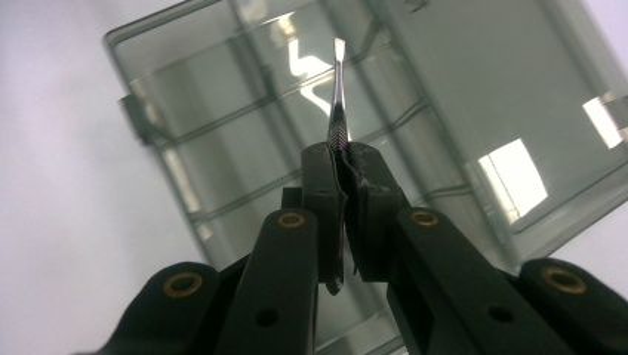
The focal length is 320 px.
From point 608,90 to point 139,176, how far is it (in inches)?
11.76

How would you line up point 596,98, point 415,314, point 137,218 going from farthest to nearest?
point 596,98
point 137,218
point 415,314

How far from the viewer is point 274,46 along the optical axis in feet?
0.663

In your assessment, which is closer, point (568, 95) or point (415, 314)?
point (415, 314)

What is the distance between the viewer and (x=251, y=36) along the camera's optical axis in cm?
20.2

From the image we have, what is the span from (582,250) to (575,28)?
144 mm

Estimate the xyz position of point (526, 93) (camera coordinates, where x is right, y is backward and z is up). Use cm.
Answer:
(13.8, -20.7, 5.4)

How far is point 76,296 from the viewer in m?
0.181

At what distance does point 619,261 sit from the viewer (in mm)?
201

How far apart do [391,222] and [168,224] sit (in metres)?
0.150

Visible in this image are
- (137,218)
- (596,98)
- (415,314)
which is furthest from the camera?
(596,98)

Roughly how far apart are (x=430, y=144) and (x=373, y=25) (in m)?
0.074

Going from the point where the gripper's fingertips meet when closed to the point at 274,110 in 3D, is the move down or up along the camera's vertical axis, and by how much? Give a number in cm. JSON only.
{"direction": "up", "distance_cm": 4.8}

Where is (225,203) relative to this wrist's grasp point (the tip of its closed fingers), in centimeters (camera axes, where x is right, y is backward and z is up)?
(-6.0, -7.8, -0.9)

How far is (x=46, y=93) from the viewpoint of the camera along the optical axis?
0.192m

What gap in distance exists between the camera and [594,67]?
0.208m

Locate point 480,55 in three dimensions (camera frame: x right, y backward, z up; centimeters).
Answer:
(10.9, -20.8, 7.9)

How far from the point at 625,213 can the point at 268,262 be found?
252 millimetres

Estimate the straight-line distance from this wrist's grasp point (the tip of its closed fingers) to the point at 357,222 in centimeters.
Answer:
2.9

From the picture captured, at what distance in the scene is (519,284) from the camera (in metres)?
0.061

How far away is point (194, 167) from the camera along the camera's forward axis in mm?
192

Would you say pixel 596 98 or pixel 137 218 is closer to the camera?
pixel 137 218

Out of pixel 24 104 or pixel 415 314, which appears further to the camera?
pixel 24 104

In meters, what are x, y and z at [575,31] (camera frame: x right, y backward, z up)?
(0.172, -0.210, 0.096)

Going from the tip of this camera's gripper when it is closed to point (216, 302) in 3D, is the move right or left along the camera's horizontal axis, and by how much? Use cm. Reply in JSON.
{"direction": "left", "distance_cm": 2.6}

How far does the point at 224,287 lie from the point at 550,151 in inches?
8.76

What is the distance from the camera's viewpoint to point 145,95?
0.638ft
